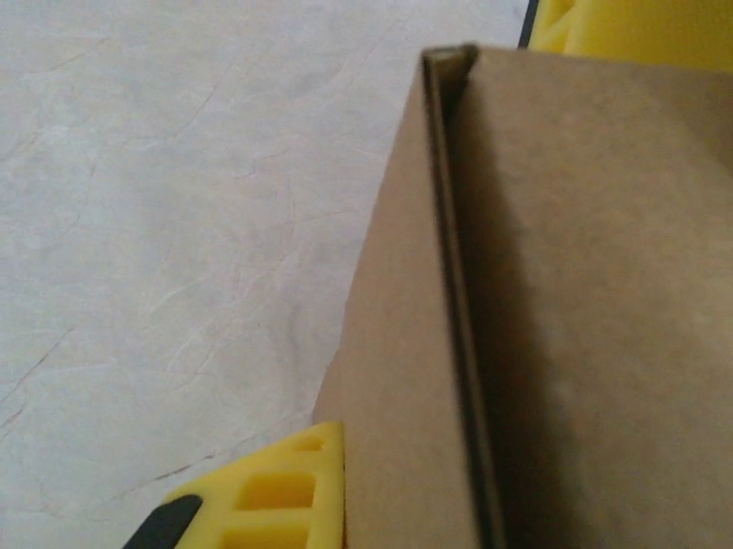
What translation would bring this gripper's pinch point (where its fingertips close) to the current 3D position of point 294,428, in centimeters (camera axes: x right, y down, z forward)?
(-2.3, 1.6, 5.8)

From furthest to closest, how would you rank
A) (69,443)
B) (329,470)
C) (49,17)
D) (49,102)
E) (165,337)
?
(49,17) → (49,102) → (165,337) → (69,443) → (329,470)

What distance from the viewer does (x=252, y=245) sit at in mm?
183

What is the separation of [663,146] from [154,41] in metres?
0.25

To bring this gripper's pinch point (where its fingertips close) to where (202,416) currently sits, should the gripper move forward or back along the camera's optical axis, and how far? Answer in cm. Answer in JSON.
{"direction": "forward", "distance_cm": 5.5}

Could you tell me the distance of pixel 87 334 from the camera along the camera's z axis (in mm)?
154

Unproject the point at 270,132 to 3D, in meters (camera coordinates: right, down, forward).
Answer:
(-0.043, -0.069, 0.215)

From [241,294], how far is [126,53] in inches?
5.86

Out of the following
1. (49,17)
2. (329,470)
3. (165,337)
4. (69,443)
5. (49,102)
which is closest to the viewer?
(329,470)

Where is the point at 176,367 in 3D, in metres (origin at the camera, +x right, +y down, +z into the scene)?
(-0.063, 0.031, 0.154)

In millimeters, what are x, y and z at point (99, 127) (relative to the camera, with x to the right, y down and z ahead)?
(-116, -66, 198)

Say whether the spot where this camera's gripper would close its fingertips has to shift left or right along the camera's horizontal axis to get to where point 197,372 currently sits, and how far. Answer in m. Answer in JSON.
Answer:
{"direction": "left", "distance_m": 0.057}

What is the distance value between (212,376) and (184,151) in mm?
105

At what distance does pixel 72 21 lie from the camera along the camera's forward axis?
22.8 cm

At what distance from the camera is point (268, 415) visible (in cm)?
15.1

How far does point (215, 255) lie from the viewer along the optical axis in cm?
17.7

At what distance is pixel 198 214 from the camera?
18.5 cm

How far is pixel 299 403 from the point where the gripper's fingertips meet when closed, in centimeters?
6.7

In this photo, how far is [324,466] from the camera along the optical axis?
2.80 inches

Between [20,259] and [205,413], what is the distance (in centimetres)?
9.0

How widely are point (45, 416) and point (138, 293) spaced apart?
4.8 centimetres

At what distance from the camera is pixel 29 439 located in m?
0.14

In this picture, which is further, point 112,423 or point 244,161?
point 244,161

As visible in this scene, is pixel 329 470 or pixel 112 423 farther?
pixel 112 423

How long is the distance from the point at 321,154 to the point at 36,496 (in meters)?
0.17

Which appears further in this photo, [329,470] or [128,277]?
[128,277]

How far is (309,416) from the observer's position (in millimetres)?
154
